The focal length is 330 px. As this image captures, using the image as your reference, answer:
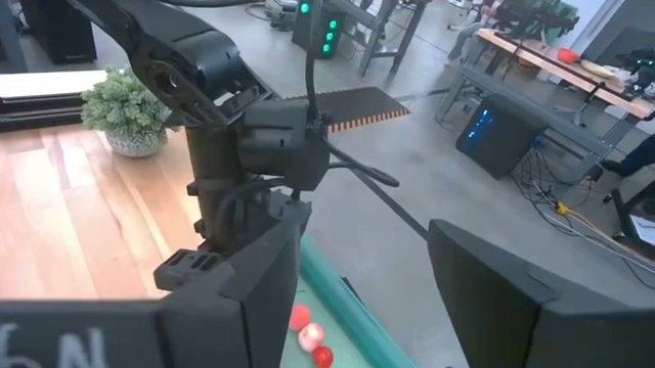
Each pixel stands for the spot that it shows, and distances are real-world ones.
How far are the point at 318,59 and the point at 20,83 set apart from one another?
10.729 feet

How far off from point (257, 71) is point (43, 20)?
150.0cm

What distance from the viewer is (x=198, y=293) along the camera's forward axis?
6.0cm

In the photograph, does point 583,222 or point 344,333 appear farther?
point 583,222

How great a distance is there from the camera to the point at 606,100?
225.6cm

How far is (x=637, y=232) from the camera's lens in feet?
8.003

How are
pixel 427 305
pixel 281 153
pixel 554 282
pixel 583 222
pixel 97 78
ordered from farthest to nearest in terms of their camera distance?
pixel 583 222, pixel 427 305, pixel 97 78, pixel 281 153, pixel 554 282

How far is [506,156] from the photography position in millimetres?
2609

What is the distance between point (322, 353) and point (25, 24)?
293.2 centimetres

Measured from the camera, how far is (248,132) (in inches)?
11.08

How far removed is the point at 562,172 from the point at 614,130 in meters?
0.573

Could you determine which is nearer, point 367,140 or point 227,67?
point 227,67

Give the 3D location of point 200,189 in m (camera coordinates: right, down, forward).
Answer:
(-0.119, 0.007, 0.313)

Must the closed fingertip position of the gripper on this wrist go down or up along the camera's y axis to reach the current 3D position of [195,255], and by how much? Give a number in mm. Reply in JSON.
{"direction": "down", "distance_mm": 45}

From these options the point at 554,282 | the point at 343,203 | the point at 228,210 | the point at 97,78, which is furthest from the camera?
the point at 343,203

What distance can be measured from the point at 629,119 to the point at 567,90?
43.3cm

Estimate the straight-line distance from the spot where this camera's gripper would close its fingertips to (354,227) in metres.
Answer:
1.789

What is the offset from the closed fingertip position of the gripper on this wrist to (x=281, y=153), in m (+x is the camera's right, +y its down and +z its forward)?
(-0.047, -0.042, 0.160)

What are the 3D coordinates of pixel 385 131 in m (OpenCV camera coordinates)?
(0.504, -0.438, 2.860)

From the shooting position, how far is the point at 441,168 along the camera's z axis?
8.663 ft

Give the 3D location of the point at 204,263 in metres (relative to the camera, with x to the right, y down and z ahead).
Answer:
(-0.102, 0.067, 0.277)

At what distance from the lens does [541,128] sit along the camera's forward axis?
2381 millimetres

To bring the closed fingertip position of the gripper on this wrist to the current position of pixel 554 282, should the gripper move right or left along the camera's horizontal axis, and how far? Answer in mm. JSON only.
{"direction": "right", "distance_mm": 34}

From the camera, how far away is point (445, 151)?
2842 mm

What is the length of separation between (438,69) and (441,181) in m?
2.482

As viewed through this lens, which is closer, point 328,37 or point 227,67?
point 227,67

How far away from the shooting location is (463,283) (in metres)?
0.083
